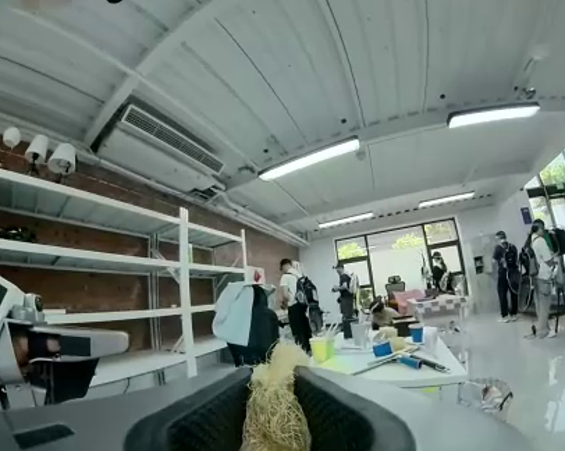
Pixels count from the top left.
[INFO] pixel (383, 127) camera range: 2.3 meters
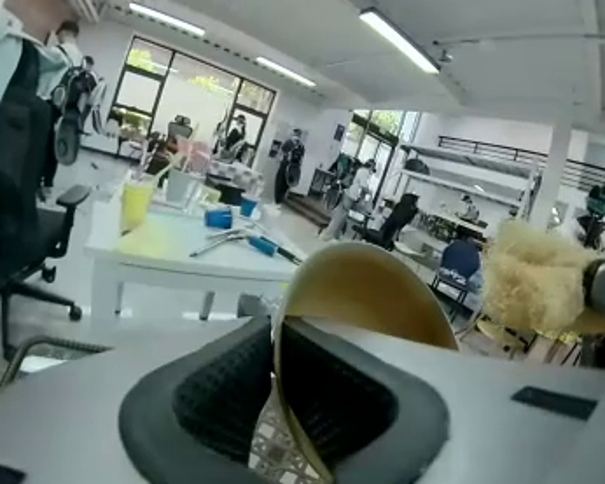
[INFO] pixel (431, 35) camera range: 2.2 meters
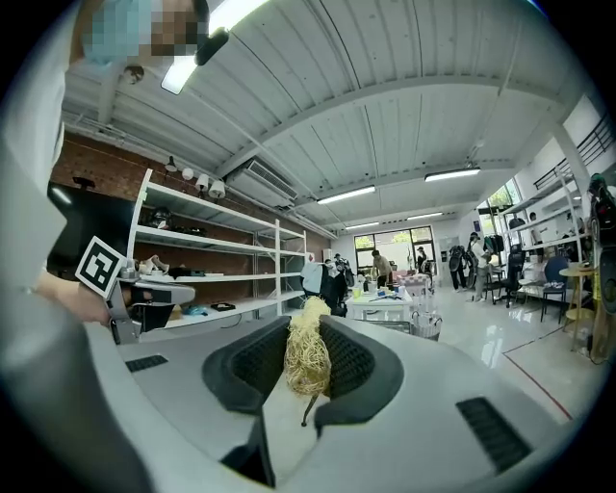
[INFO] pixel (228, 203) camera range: 2.4 meters
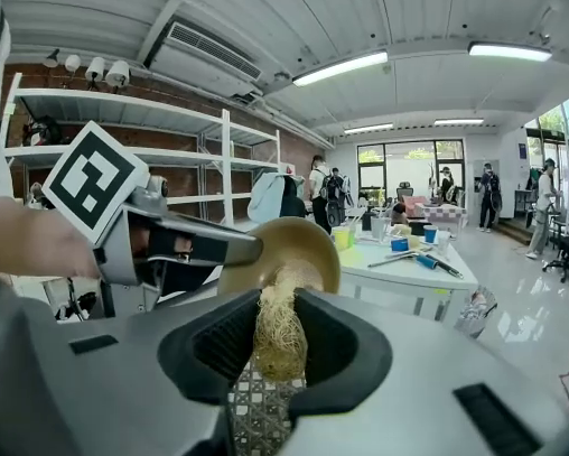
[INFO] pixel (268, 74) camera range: 2.0 meters
